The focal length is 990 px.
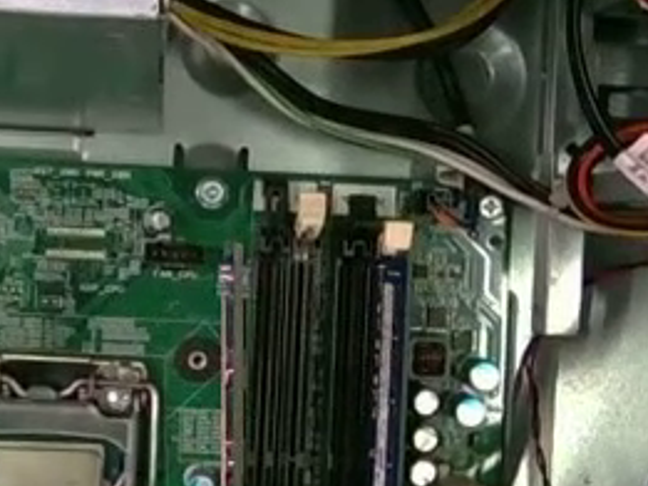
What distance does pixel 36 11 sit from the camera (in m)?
0.110

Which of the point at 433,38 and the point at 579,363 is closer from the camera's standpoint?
the point at 433,38

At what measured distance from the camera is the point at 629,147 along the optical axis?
0.674 feet

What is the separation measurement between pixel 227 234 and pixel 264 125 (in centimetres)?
3.3

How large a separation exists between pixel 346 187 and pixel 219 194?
0.111 feet

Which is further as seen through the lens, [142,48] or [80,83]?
[80,83]

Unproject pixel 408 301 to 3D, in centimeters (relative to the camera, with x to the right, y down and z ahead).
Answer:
(2.0, 1.4, 24.4)

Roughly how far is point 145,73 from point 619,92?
0.535 ft

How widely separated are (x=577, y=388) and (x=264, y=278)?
9.8cm

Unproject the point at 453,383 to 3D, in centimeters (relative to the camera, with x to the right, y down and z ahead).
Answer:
(3.2, 3.6, 26.2)

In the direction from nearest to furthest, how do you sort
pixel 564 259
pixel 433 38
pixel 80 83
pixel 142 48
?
pixel 142 48 → pixel 80 83 → pixel 433 38 → pixel 564 259

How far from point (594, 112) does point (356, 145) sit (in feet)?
0.242

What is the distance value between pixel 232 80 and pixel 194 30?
0.97 inches

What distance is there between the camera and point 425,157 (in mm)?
262

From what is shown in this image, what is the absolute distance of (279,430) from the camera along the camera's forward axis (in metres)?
0.254

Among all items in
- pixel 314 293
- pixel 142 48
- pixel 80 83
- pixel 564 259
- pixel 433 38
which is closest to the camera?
pixel 142 48

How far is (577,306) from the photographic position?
27.7cm

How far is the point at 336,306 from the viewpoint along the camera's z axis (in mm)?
254

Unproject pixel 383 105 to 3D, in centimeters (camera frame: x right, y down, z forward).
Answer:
(1.5, -3.7, 26.9)

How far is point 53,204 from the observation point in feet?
0.812

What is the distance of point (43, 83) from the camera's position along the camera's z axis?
0.168 m

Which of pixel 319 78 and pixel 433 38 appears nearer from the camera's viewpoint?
pixel 433 38

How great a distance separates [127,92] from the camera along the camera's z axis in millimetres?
180
